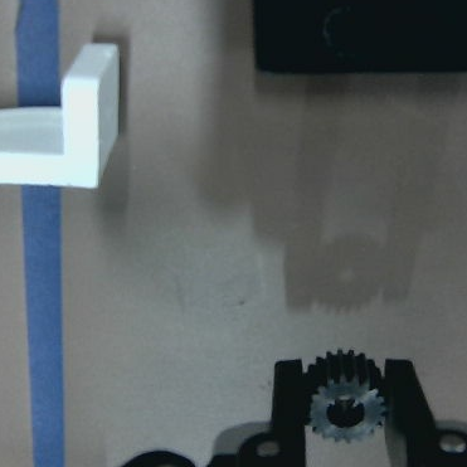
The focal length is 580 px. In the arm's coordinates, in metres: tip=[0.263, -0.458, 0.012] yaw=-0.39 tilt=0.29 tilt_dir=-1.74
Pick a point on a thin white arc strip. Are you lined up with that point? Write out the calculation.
Thin white arc strip: at (24, 146)
Spot straight below the gripper: (343, 396)
Offset right in the image: about -0.070 m
Offset up in the image: about 0.076 m
Image right, in the arm's axes = (cos(yaw), sin(yaw)) = (cos(-0.39), sin(-0.39)) = (0.925, -0.380)
Image up, in the arm's axes = (-sin(yaw), cos(yaw)) = (0.380, 0.925)
Move = offset right * image right + offset up * image up = -0.070 * (0.925, -0.380) + 0.076 * (0.380, 0.925) = (-0.036, 0.097) m
New position = tip + move = (0.263, -0.458) + (-0.036, 0.097) = (0.227, -0.361) m
Length of the move = sqrt((-0.036)^2 + 0.097^2) = 0.103 m
Lined up (within 0.02 m)? 0.103 >= 0.02, so no
